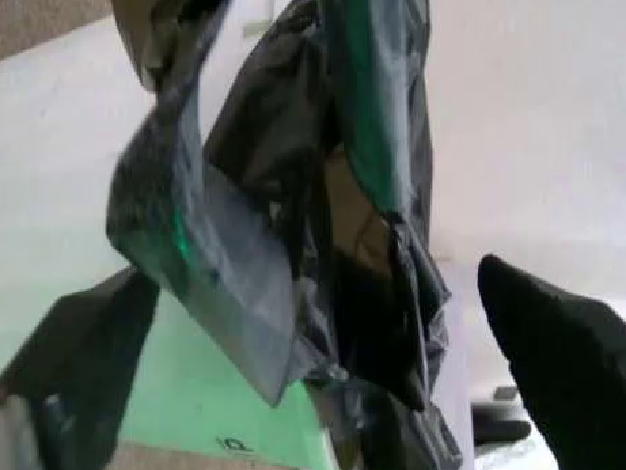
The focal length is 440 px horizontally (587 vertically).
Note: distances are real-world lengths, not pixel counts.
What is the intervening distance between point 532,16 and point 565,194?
0.409 m

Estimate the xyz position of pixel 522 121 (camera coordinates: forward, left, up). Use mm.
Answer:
(788, -364, 146)

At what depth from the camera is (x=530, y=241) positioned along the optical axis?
3.552 feet

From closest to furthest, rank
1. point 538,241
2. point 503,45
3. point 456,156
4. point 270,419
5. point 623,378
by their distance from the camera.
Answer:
point 623,378, point 270,419, point 503,45, point 456,156, point 538,241

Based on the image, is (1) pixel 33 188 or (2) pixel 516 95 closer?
(1) pixel 33 188

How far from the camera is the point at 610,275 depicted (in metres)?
1.179

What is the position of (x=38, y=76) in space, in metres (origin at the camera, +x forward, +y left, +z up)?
(0.235, 0.151, 0.065)

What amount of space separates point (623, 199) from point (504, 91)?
40.5 cm

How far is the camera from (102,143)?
20.6cm

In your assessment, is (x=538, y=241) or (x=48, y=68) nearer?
(x=48, y=68)

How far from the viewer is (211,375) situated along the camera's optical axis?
0.208 meters

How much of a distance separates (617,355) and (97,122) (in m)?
0.212

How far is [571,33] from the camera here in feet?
2.146

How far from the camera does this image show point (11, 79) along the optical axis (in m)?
0.247

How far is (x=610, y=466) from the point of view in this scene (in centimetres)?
8.7

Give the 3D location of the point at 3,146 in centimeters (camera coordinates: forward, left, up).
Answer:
(22.9, 16.8, 3.6)

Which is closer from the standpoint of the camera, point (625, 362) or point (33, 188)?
point (625, 362)

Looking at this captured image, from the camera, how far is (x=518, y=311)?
0.112m

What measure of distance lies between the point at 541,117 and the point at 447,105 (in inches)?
6.39

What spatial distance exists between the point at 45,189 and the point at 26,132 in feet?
0.102

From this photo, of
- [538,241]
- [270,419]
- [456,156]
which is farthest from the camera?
[538,241]

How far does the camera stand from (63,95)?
0.725 feet

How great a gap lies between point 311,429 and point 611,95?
76.1 cm
